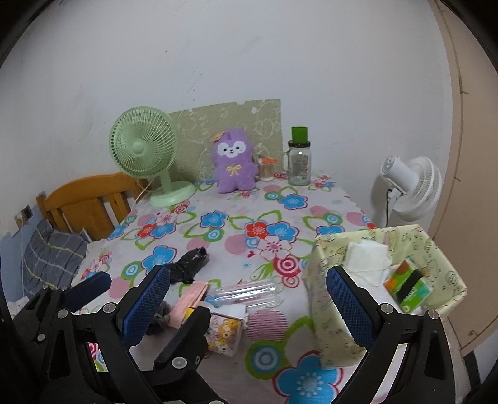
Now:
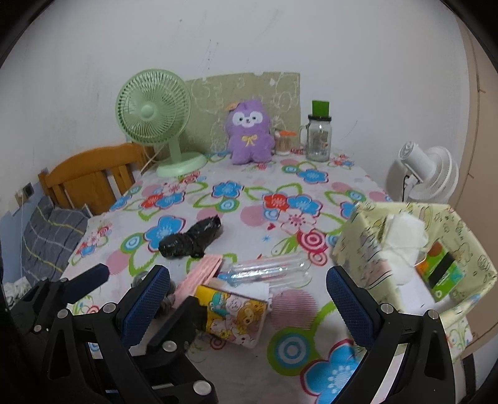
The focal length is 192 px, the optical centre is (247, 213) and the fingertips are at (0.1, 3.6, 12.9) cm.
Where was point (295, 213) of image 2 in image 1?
[273, 240]
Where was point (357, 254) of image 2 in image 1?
[316, 280]
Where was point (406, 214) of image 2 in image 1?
[367, 241]
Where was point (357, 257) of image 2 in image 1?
[316, 283]
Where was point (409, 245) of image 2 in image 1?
[370, 269]
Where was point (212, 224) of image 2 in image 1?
[199, 255]
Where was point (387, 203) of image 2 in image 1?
[349, 231]
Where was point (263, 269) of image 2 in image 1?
[241, 293]
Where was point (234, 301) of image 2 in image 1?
[215, 319]
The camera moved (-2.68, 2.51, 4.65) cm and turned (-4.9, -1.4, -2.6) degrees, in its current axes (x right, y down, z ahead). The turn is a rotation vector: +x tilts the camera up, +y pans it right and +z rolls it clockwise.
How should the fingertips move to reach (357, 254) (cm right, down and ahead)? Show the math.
Match in image 1: (316, 280)
Lens distortion: too large to triangulate
Estimated depth ≈ 16.9 cm
Right of the camera ≈ 11.2 cm
Down from the camera ≈ 4.2 cm
Offset = (right, down, depth) − fingertips = (11.2, 4.2, 16.9) − (0.1, 3.6, 12.9) = (11.1, 0.6, 4.0) cm
Between the fingers? no
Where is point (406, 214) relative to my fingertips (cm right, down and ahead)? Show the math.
Match in image 1: (367, 241)
Lens distortion: too large to triangulate
Estimated depth ≈ 17.3 cm
Right of the camera ≈ 19.3 cm
Down from the camera ≈ 0.2 cm
Offset = (right, down, depth) − fingertips = (19.3, 0.2, 17.3) − (0.1, 3.6, 12.9) = (19.2, -3.4, 4.4) cm
Between the fingers? no
